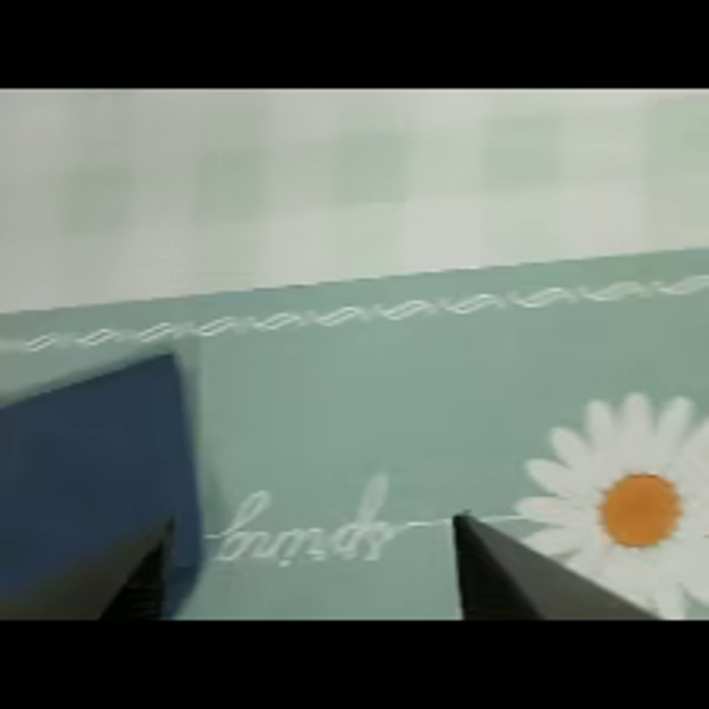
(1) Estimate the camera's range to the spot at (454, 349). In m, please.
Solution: 0.397 m
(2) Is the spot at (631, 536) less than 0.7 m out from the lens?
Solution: Yes
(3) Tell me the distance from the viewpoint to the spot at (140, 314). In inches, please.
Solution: 16.9 in
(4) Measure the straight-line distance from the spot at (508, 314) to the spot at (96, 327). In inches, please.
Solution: 9.3 in
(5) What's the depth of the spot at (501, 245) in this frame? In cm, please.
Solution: 39.6 cm
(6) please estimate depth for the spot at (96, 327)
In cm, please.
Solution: 43.2 cm
